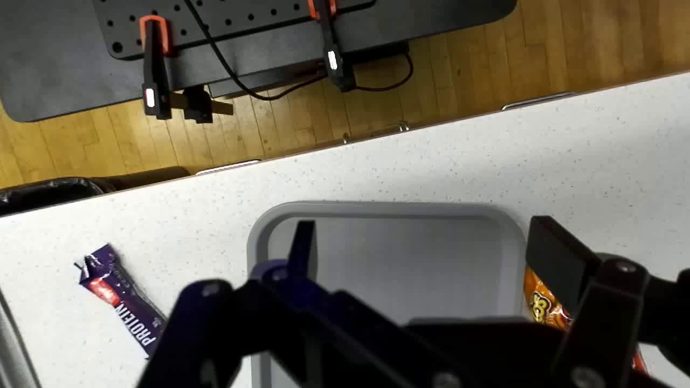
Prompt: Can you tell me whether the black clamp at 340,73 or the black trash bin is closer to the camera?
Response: The black clamp

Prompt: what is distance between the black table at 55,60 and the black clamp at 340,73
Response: 33.2 centimetres

